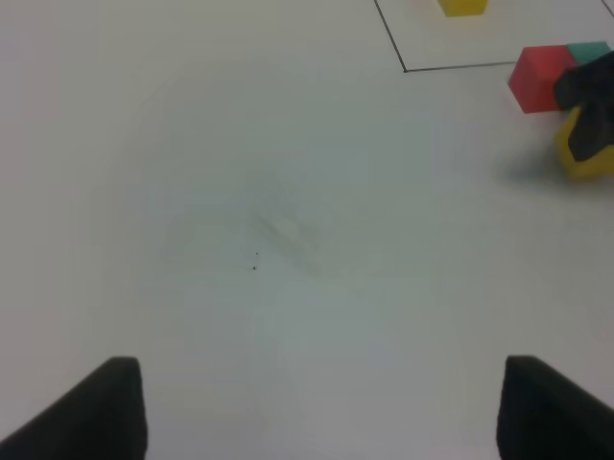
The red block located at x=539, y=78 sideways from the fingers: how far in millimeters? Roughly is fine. 184 right
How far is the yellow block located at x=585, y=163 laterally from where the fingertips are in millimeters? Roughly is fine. 211 right
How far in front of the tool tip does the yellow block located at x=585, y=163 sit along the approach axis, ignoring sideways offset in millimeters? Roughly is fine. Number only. 338
